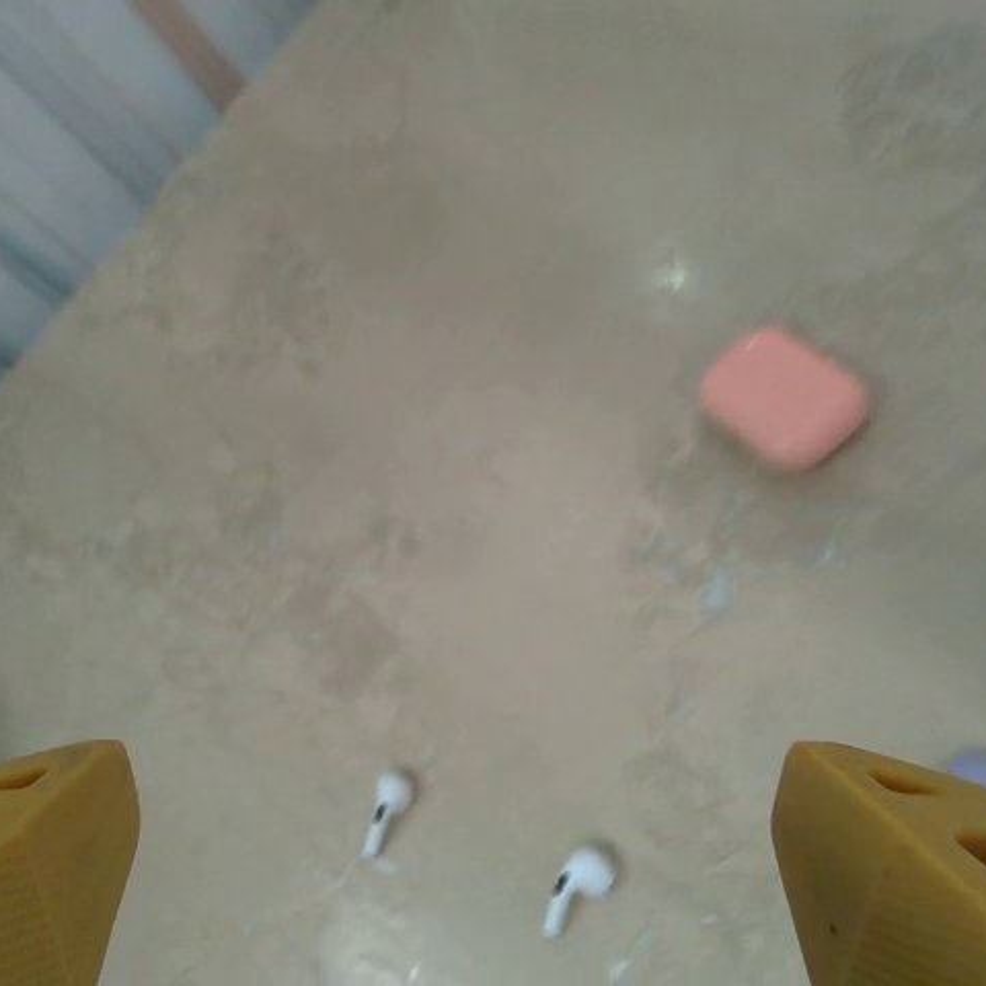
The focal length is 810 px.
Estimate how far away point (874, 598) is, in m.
0.280
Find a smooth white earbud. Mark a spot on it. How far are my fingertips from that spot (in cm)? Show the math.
Where the fingertips would meet: pixel (465, 795), depth ≈ 9.4 cm
Smooth white earbud: pixel (588, 874), depth ≈ 27.4 cm
Ahead = object depth − fingertip depth = 27.4 − 9.4 = 18.0 cm
Right of the fingertips ≈ 4.4 cm
Down from the fingertips ≈ 9.6 cm
Straight-line distance = √(ahead² + right² + down²) = √(18.0² + 4.4² + 9.6²) = 20.9 cm
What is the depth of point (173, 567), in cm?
44.2
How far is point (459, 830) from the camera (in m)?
0.310
